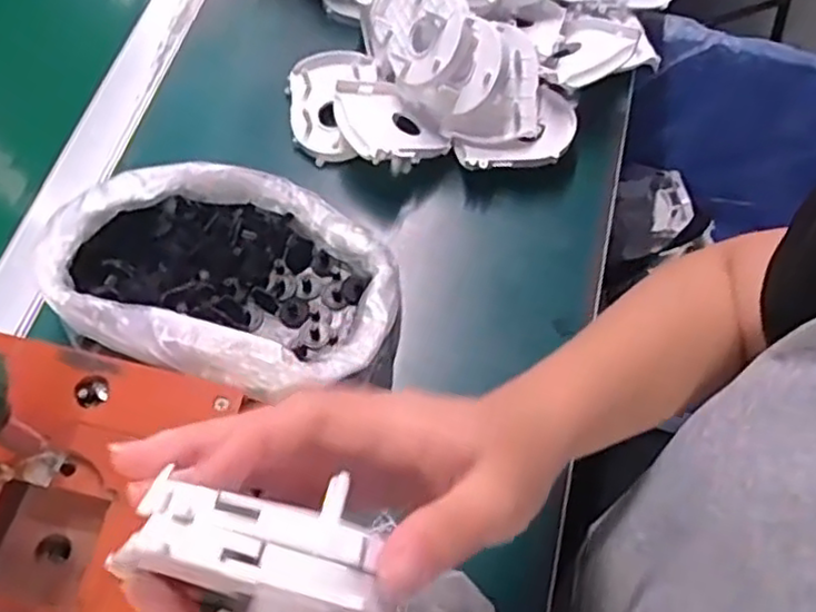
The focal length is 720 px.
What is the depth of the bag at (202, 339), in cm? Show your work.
Edge pixels: (51, 217), (391, 330)
Actual size ≈ 22.2 cm
Size in the image = √((391 - 51)² + (330 - 217)²) = 358 px
Distance from the camera = focal length · actual size / size in the image = 720 · 22.2 / 358 = 44.6 cm
